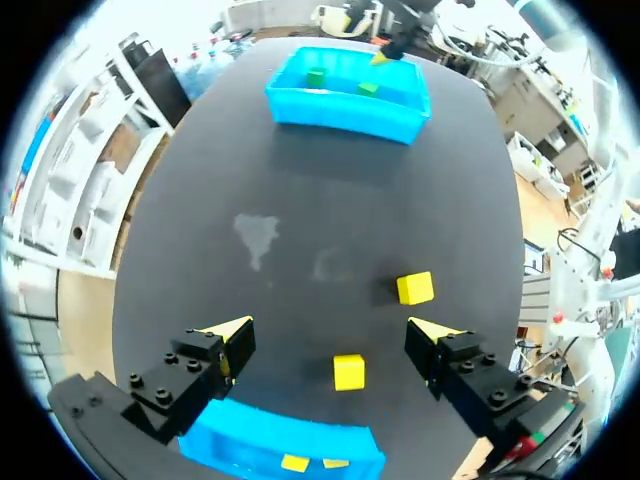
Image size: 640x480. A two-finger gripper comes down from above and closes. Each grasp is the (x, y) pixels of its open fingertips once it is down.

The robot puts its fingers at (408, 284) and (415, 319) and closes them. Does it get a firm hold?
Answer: No

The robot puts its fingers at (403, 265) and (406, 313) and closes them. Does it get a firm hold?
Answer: Yes

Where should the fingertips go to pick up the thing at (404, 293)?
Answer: [[392, 317], [435, 270]]

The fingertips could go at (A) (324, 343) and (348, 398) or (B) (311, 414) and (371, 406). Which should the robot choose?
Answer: A

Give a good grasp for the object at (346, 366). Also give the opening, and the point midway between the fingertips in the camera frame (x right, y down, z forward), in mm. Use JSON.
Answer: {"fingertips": [[324, 370], [370, 367]], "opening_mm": 52, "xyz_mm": [20, 140, 206]}

